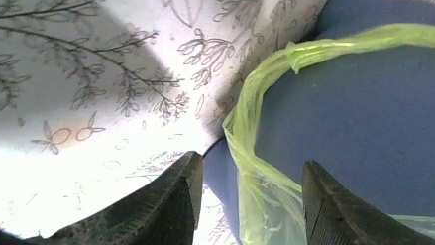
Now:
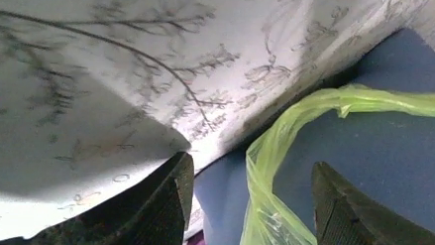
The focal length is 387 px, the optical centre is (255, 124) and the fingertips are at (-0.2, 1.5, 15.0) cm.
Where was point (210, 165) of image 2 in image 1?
[208, 151]
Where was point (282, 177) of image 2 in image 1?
[261, 140]
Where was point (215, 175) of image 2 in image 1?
[215, 160]
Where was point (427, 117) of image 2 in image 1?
[374, 51]
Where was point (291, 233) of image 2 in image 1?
[278, 186]
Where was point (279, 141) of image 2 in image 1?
[249, 109]
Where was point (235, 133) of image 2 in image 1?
[214, 114]
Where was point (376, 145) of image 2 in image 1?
[336, 90]
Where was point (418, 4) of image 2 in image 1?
out of view
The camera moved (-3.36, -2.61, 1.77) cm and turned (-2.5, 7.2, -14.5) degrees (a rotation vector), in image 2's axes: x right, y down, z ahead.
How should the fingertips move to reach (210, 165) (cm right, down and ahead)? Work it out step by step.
Same point in image 1: (208, 151)
Lens distortion: small
Without the rotation = (208, 151) rotated by (2.5, -7.2, 14.5) degrees = (155, 116)
Parallax in x = 155 - 210 = -55 px
Pixels from centre = 155 - 255 = -100 px
Depth = (focal length × move right - pixels from centre × move ahead) / parallax = (387 × (-3.36) - (-100) × 1.77) / (-55) = (-1300.32 - (-177)) / (-55) = -1123.32 / (-55) = 20.4 cm
Right of the camera = (x - centre x) × depth / focal length = (210 - 255) × 20.4 / 387 = -2.4 cm
Down from the camera = (y - centre y) × depth / focal length = (165 - 124) × 20.4 / 387 = 2.2 cm
Offset = (right, down, depth) - fingertips = (-2.4, 2.2, 20.4) - (-0.2, 1.5, 15.0) = (-2.2, 0.7, 5.4) cm
If I closed now, would that point be between the fingertips? no
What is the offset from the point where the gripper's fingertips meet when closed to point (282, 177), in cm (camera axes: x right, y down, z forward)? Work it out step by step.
Same point in image 1: (261, 140)
Lens distortion: small
Without the rotation = (261, 140) rotated by (2.5, -7.2, 14.5) degrees = (211, 118)
Parallax in x = 211 - 282 = -71 px
Pixels from centre = 211 - 255 = -44 px
Depth = (focal length × move right - pixels from centre × move ahead) / parallax = (387 × (-3.36) - (-44) × 1.77) / (-71) = (-1300.32 - (-77.88)) / (-71) = -1222.44 / (-71) = 17.2 cm
Right of the camera = (x - centre x) × depth / focal length = (282 - 255) × 17.2 / 387 = 1.2 cm
Down from the camera = (y - centre y) × depth / focal length = (177 - 124) × 17.2 / 387 = 2.4 cm
Offset = (right, down, depth) - fingertips = (1.2, 2.4, 17.2) - (-0.2, 1.5, 15.0) = (1.4, 0.9, 2.2) cm
If I closed now, would that point be between the fingertips? no
